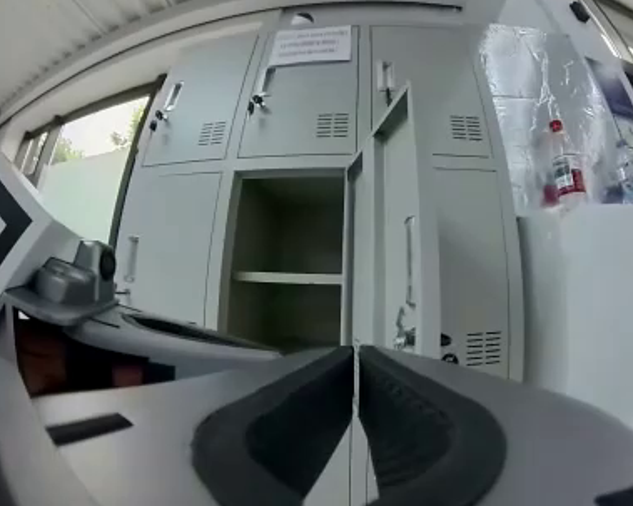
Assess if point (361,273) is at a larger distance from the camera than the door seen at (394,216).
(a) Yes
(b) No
a

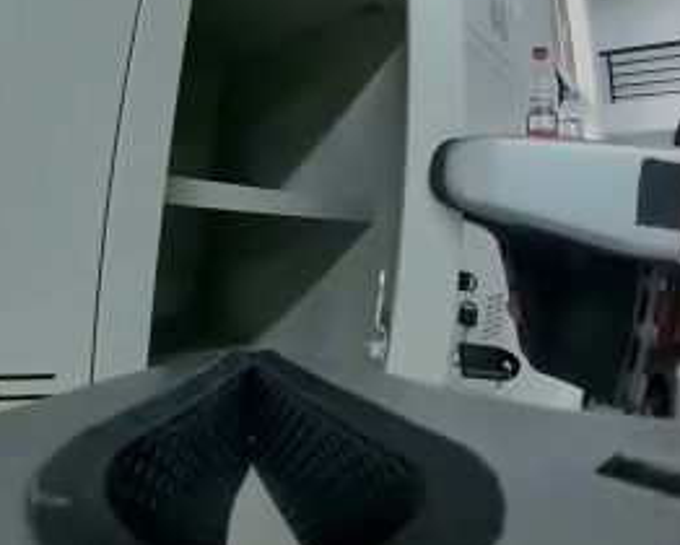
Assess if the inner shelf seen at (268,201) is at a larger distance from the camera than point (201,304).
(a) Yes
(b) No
b

